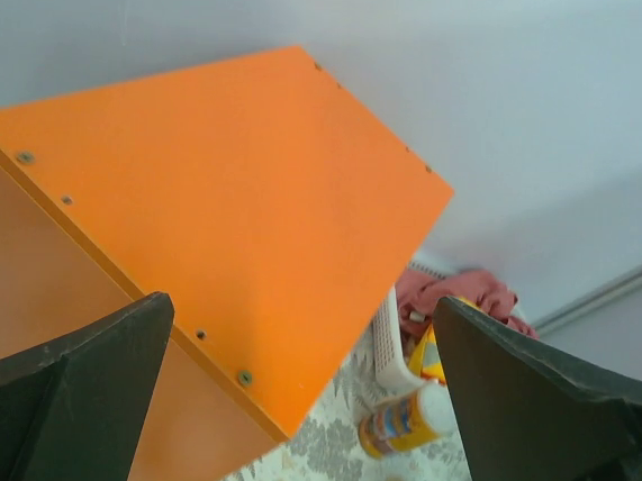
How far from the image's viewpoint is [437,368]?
2.199 feet

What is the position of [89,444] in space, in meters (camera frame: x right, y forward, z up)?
(-0.052, 0.094, -0.045)

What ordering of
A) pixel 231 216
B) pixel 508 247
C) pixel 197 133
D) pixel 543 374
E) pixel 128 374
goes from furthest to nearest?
pixel 508 247
pixel 197 133
pixel 231 216
pixel 128 374
pixel 543 374

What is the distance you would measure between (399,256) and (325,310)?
10.3cm

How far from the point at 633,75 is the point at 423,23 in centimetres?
28.4

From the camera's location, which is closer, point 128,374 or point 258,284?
point 128,374

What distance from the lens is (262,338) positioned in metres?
0.240

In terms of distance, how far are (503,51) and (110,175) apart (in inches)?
18.75

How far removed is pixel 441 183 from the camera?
1.550 ft

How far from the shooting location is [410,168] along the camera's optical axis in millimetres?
455

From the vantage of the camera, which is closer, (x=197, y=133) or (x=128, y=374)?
(x=128, y=374)

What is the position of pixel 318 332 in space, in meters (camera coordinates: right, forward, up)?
(-0.001, 0.263, -0.055)

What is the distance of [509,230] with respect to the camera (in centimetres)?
76.8

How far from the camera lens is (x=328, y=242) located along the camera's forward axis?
12.51 inches

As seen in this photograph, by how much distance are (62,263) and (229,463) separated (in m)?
0.155

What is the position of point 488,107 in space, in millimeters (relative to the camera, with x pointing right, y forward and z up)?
(220, 582, 175)

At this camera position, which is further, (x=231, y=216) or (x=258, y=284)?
(x=231, y=216)

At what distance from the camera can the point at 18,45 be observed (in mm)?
502

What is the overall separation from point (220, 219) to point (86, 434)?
0.190 metres

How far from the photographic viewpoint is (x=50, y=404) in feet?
0.262

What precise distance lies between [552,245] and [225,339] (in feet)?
2.433

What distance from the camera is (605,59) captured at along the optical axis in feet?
1.769

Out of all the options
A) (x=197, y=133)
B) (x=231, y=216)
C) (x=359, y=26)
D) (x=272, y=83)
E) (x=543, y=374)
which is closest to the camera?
(x=543, y=374)
